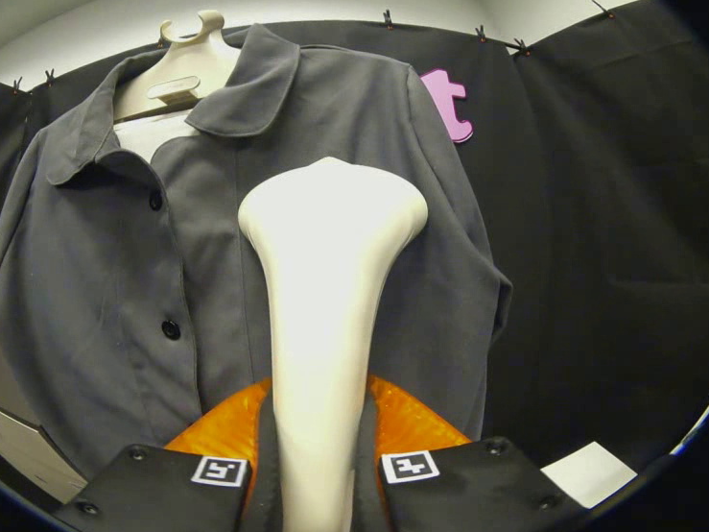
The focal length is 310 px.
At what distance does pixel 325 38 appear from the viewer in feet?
2.459

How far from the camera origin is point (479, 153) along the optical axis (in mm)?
859

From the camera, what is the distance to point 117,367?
0.176 m

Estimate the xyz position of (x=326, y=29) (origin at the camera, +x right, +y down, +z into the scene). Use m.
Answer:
(-0.060, -0.881, 0.742)

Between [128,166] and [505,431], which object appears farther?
[505,431]

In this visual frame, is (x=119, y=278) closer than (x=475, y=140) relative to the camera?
Yes

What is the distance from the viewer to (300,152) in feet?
0.631

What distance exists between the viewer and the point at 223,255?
0.184 m

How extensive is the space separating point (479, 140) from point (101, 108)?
3.155ft

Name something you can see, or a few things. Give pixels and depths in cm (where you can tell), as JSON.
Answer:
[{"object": "grey shirt", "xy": [98, 275], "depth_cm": 17.4}, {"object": "placket", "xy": [176, 275], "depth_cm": 17.2}, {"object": "hanger", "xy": [183, 71]}, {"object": "garment steamer", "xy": [322, 311], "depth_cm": 12.1}]

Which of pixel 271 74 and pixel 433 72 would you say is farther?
pixel 433 72

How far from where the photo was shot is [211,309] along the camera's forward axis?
184 millimetres

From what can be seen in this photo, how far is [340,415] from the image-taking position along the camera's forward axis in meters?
0.105

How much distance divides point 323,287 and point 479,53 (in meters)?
1.222

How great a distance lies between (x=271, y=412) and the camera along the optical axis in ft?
0.347

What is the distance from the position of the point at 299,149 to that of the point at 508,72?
3.751 feet

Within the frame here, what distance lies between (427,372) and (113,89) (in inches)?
14.23

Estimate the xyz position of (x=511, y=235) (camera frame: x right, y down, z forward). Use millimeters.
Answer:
(495, -100, 895)
